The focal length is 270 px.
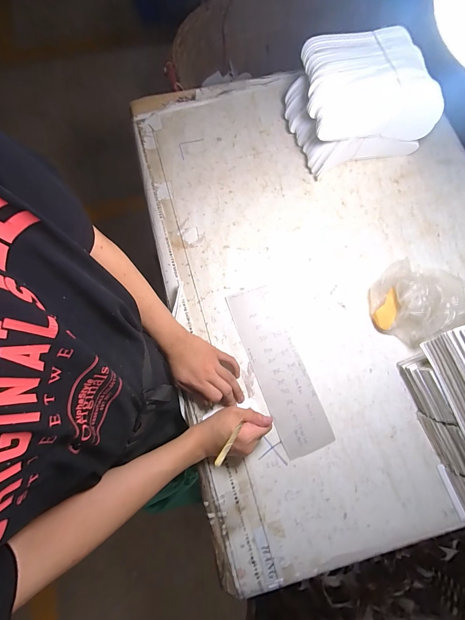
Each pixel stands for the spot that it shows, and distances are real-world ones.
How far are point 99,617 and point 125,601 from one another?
119 mm

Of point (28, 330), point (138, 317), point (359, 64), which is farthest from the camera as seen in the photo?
point (359, 64)

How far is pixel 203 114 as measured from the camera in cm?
64.1

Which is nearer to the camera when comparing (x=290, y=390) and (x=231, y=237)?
(x=290, y=390)

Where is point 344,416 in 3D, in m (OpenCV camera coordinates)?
(0.207, 0.197, 0.502)

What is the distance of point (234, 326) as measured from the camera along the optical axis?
0.54 m

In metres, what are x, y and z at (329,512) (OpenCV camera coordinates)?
(0.167, 0.349, 0.469)

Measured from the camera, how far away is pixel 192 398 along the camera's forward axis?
0.50m

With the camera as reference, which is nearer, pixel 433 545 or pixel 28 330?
pixel 28 330

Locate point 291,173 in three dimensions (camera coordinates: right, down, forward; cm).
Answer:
(13.2, -30.5, 60.9)

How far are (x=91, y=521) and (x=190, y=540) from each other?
1200 millimetres

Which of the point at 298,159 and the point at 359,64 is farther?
the point at 298,159

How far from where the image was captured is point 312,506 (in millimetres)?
472

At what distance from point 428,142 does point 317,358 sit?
1.816ft

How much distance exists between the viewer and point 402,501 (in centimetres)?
47.5

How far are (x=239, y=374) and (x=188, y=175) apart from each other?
452mm

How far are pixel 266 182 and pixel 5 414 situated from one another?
1.934 feet

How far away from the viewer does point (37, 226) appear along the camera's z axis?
0.23m

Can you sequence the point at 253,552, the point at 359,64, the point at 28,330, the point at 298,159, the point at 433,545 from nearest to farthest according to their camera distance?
1. the point at 28,330
2. the point at 253,552
3. the point at 359,64
4. the point at 298,159
5. the point at 433,545

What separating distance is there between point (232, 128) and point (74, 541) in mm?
774

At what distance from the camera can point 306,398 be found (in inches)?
20.00

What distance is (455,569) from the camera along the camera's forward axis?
0.85 meters

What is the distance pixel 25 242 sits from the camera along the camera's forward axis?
222 millimetres
